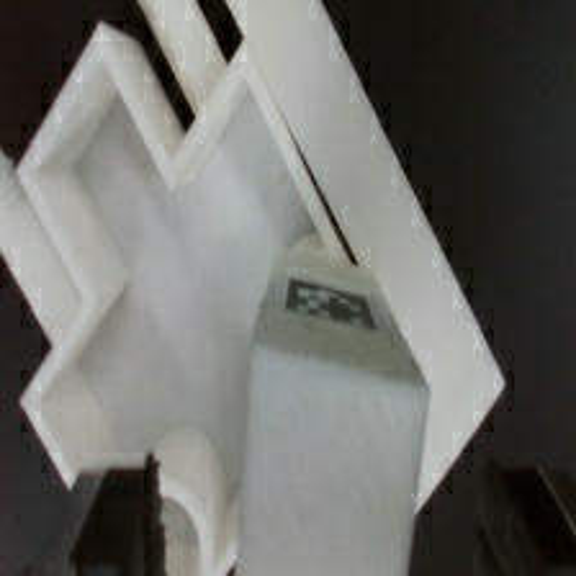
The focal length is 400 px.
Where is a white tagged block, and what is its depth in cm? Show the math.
Location: (338, 399)
Endpoints: (250, 412), (422, 424)
Size in pixels = √((422 − 250)² + (424 − 412)²) = 172 px
Physical size ≈ 2.8 cm
Distance from the camera = focal length × physical size / size in pixels = 400 × 2.8 / 172 = 6.5 cm
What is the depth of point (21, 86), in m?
0.151
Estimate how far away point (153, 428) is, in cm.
16.4
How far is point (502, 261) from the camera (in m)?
0.154
